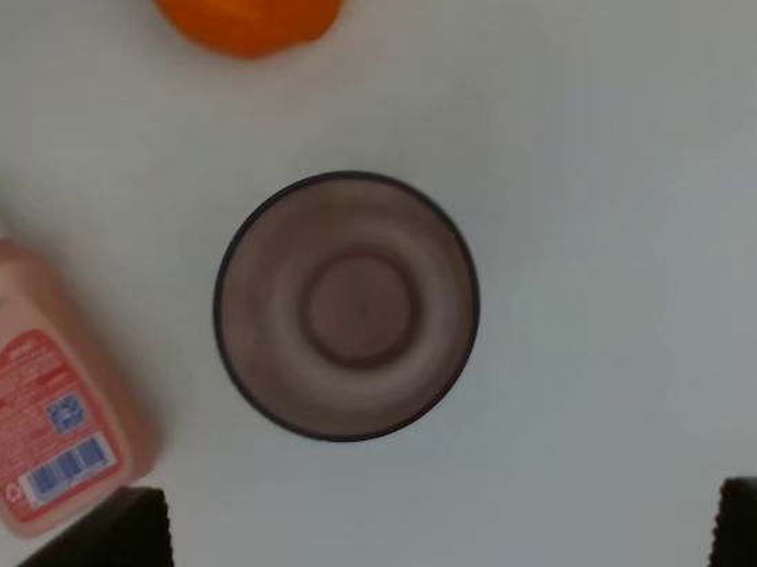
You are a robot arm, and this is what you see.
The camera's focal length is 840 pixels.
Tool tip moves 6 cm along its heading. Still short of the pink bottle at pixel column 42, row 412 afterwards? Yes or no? Yes
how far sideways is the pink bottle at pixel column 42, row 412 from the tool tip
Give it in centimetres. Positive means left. +12.7
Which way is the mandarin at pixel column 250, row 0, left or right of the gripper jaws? left
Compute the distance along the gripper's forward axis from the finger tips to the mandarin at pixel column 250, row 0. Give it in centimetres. 18.4
